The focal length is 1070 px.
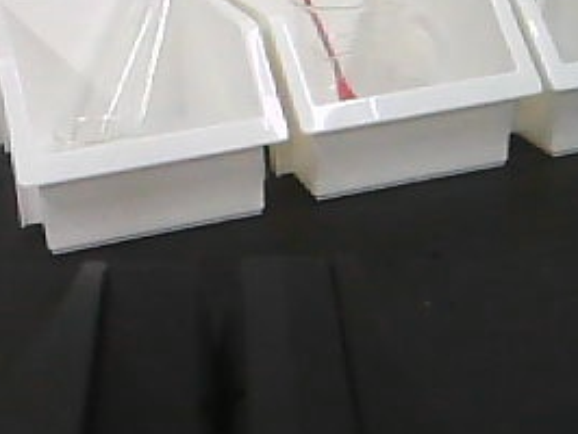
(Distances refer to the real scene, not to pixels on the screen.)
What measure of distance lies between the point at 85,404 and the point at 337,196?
569 mm

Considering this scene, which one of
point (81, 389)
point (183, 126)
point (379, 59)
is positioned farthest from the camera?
point (379, 59)

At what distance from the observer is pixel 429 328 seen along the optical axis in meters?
0.518

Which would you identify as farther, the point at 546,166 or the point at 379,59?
the point at 379,59

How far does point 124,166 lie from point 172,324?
480mm

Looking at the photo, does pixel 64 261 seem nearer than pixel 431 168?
Yes

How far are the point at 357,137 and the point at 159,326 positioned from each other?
537 millimetres

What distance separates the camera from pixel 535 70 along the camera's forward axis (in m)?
0.655

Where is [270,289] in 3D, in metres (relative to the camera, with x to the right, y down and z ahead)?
(-0.002, 0.007, 0.107)

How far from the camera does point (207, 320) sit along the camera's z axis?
0.105 metres

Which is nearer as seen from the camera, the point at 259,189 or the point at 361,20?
the point at 259,189

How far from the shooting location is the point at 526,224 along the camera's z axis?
2.005 feet

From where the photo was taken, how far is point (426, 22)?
2.411ft

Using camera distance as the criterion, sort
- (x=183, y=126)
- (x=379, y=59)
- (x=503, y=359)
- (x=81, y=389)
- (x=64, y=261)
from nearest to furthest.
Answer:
(x=81, y=389), (x=503, y=359), (x=64, y=261), (x=183, y=126), (x=379, y=59)

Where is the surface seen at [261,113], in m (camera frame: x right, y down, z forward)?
(-0.015, -0.058, 0.603)

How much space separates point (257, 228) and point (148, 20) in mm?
208

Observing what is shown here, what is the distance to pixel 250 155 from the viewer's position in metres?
0.617

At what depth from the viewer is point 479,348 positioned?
50.0cm

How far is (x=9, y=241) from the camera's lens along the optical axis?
631 millimetres

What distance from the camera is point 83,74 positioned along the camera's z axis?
0.764 meters

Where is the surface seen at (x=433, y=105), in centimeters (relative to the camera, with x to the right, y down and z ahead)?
(8.5, -6.6, 63.0)

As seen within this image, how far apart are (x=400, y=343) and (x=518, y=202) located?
16.7 cm

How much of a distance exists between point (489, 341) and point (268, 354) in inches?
16.49
